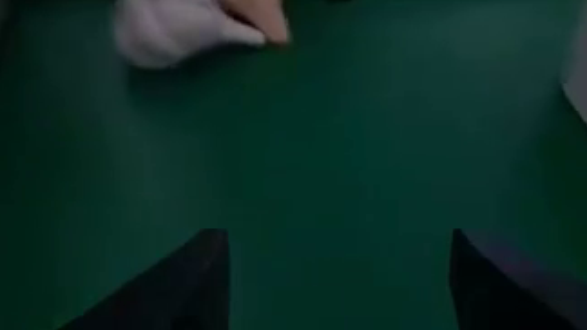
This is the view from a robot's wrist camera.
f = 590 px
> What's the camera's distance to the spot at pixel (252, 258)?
224 millimeters
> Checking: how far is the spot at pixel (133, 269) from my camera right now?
218 millimeters
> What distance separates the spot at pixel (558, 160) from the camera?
268 millimeters
